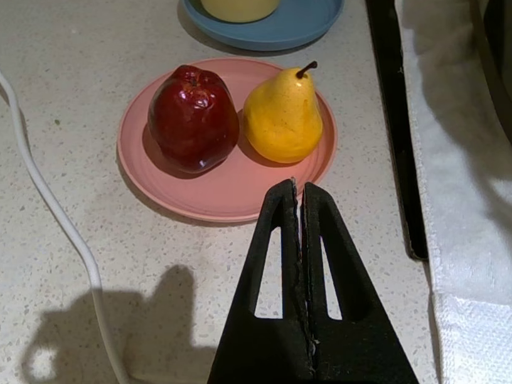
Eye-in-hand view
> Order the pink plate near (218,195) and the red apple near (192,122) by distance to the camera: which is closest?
Closer: the red apple
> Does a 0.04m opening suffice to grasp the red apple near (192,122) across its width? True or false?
False
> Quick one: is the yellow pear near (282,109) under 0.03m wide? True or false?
False
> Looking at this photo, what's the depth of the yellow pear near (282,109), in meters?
About 0.312m.
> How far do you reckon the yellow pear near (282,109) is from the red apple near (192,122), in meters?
roughly 0.070m
